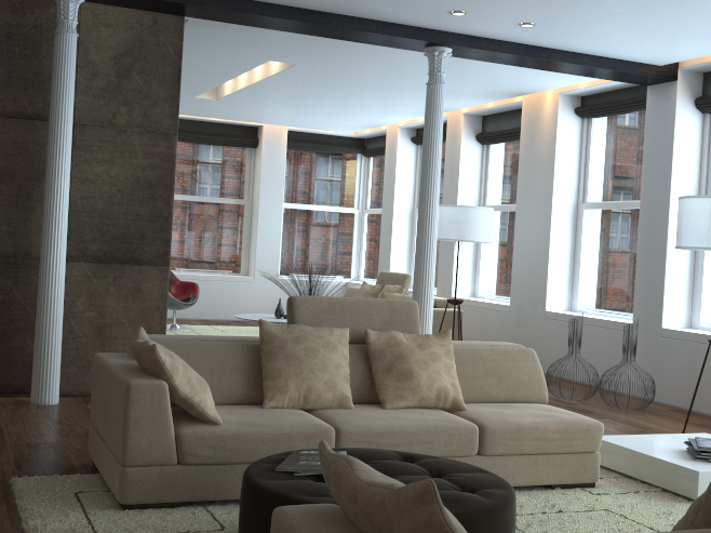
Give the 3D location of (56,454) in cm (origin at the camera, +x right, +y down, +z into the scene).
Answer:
(-163, 103, 521)

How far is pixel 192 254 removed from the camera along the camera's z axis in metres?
14.6

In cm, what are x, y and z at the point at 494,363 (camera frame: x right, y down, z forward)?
(81, 56, 559)

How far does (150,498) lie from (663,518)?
243cm

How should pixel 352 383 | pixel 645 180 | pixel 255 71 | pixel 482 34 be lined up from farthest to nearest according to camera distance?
1. pixel 255 71
2. pixel 645 180
3. pixel 482 34
4. pixel 352 383

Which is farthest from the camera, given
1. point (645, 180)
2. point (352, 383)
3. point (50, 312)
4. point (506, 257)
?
point (506, 257)

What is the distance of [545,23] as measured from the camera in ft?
23.7

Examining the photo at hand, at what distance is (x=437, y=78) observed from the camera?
7.81 m

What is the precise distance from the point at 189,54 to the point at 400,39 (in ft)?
8.50

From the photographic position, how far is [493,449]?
16.1 ft

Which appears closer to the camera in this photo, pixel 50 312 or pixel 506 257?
pixel 50 312

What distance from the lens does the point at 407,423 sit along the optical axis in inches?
187

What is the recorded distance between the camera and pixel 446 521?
195 cm

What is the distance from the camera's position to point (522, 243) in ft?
35.3

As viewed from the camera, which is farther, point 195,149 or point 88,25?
point 195,149

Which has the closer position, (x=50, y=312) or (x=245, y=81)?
(x=50, y=312)

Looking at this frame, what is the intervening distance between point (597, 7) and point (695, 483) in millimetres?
3368

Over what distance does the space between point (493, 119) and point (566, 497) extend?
7702 mm

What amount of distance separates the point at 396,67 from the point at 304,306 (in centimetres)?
465

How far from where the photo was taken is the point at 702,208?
6.57 meters

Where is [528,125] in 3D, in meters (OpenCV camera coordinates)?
(1.94, -1.57, 10.74)

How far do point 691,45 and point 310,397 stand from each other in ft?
15.4

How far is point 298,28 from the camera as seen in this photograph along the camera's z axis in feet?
24.3
